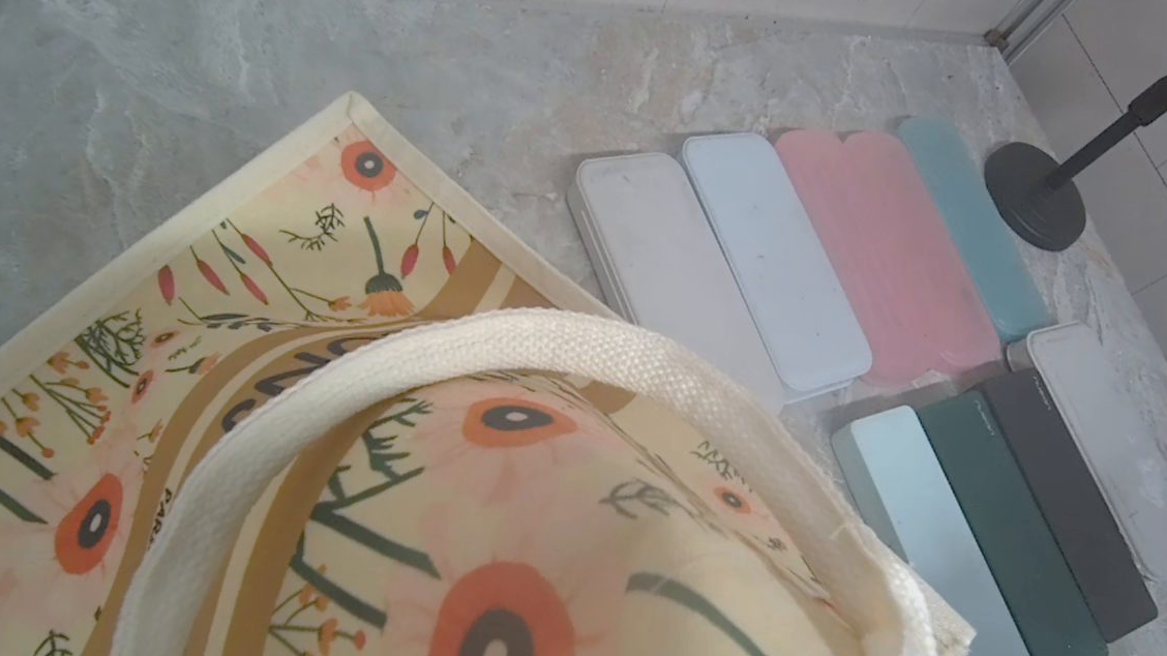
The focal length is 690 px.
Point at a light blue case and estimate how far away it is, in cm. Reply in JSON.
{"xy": [990, 248], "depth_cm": 63.9}
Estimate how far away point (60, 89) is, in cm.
39.8
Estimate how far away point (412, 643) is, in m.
0.136
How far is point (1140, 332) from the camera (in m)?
0.690
